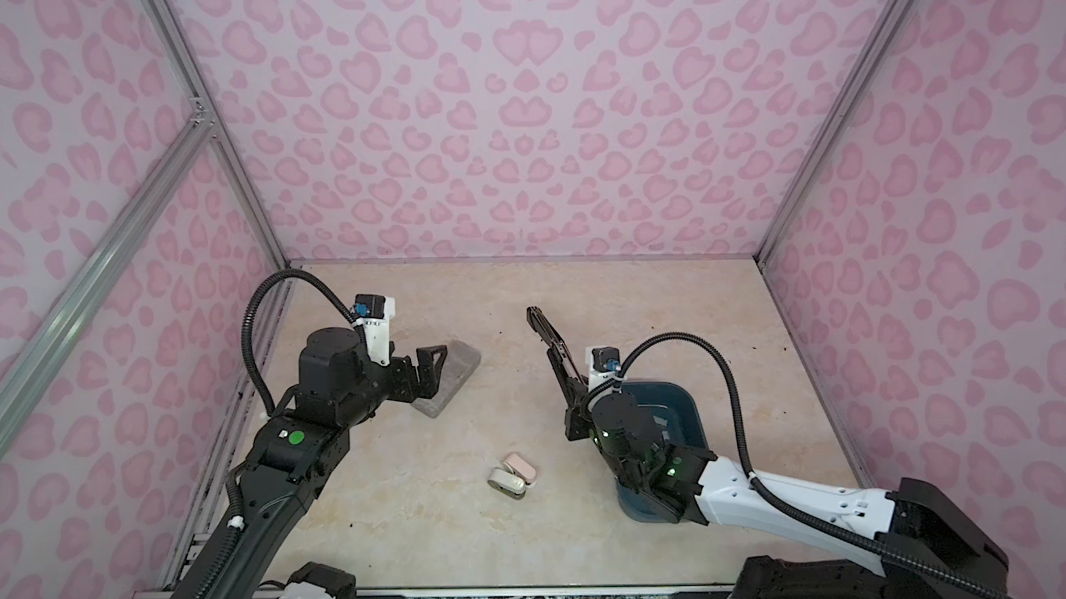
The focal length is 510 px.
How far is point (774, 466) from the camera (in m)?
0.902
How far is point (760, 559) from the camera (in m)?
0.678
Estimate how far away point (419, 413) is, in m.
0.970
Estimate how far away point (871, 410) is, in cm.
94.4
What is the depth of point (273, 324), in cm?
114.5
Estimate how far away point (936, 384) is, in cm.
80.2
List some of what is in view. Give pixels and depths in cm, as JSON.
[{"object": "pink mini stapler", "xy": [518, 465], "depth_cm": 87.7}, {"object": "white mini stapler", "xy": [503, 481], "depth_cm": 86.0}]
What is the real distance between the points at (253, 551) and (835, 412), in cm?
106.7
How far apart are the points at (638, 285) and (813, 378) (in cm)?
41.1
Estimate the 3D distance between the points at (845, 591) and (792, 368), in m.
0.596
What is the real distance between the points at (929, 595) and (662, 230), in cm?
90.6
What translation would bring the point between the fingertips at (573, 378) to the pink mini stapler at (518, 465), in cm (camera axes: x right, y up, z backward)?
-8.8, -15.8, -5.5
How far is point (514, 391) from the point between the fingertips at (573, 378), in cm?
20.9
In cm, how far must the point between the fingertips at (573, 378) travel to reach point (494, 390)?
23.4
